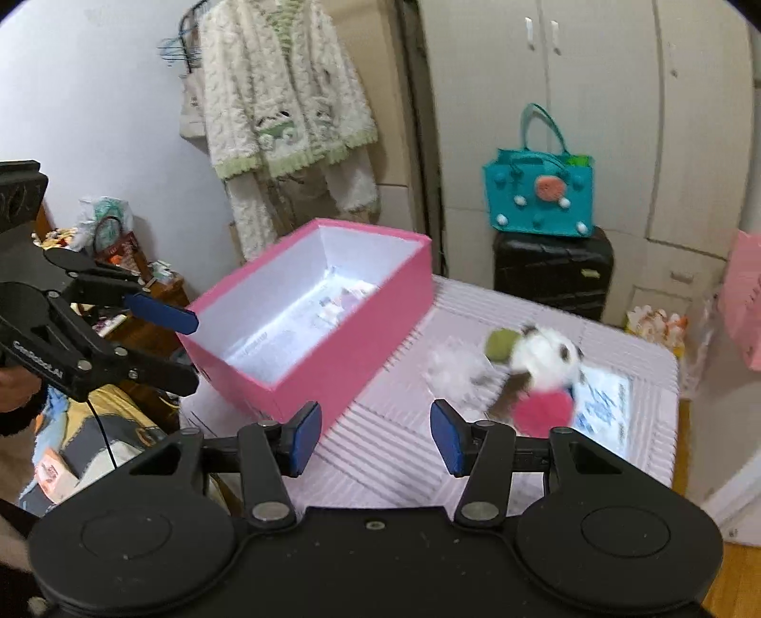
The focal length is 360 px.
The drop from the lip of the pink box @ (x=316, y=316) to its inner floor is 0.102 meters.
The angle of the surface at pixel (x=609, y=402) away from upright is 82 deg.
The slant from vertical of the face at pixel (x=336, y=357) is 1 deg.
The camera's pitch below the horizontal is 36 deg.
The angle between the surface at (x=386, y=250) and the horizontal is 86 deg.
